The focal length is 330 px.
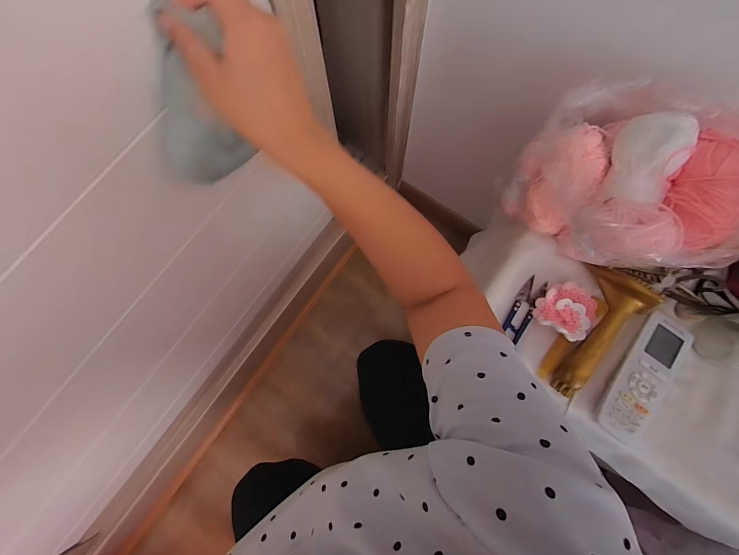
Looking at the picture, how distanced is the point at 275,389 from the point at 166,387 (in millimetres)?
335

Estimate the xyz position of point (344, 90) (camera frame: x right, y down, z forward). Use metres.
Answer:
(-0.047, -0.350, 0.610)

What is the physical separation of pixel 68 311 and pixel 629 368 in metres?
0.58

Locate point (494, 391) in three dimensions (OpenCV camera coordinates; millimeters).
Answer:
(86, 78, 225)

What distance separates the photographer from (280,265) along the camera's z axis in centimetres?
61.3

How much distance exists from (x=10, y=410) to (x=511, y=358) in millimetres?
442

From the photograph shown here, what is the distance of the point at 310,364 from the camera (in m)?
0.83

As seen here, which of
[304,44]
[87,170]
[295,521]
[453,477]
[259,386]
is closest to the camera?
[453,477]

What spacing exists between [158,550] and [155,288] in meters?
0.76

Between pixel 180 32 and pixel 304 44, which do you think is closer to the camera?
pixel 180 32

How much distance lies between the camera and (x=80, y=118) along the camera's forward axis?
21.9 cm

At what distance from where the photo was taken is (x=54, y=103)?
0.20 meters

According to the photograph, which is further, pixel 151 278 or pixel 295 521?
pixel 151 278

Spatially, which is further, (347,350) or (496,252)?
(347,350)

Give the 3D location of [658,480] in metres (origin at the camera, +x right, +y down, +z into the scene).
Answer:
(0.342, 0.240, 0.386)

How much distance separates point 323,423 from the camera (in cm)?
80.1

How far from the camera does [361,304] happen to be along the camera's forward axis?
0.82m

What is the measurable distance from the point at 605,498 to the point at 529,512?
43mm

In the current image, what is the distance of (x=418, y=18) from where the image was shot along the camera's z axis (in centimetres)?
43.3

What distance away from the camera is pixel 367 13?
0.45m

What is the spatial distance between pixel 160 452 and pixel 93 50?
68.4cm

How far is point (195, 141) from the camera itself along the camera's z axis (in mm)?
248

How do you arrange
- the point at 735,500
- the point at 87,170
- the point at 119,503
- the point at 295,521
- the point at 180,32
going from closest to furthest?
the point at 180,32
the point at 87,170
the point at 295,521
the point at 735,500
the point at 119,503
